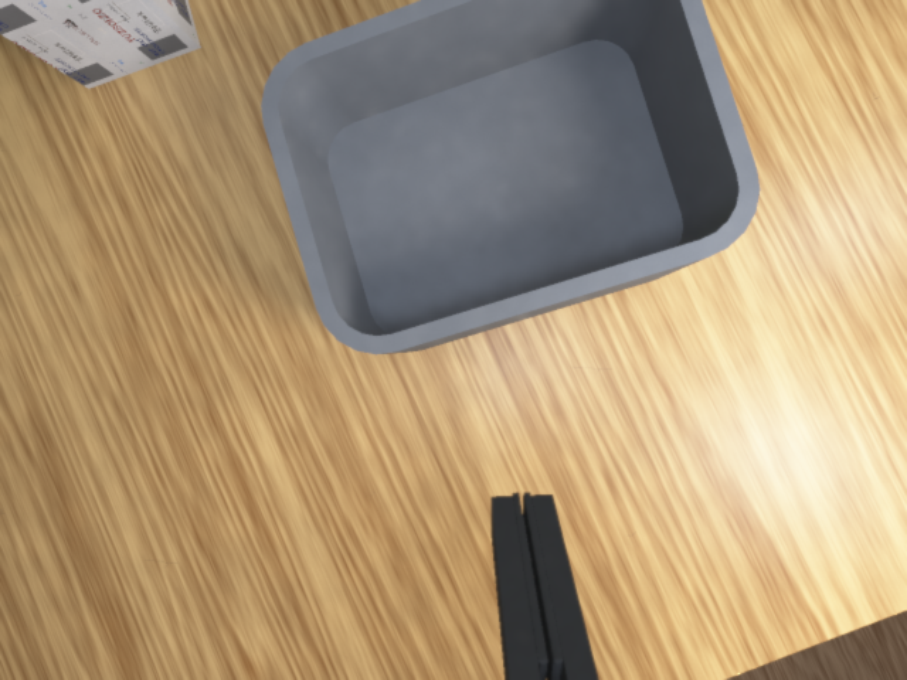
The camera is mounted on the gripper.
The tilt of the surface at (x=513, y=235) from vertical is 90°.
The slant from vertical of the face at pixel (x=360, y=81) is 0°.
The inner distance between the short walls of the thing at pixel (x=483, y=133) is 179mm.
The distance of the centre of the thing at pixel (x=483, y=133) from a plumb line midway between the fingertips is 117mm.
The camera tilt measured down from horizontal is 84°.
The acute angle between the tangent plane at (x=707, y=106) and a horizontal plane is 88°.
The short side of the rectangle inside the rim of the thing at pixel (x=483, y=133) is 129mm.
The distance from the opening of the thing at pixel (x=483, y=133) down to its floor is 63mm.
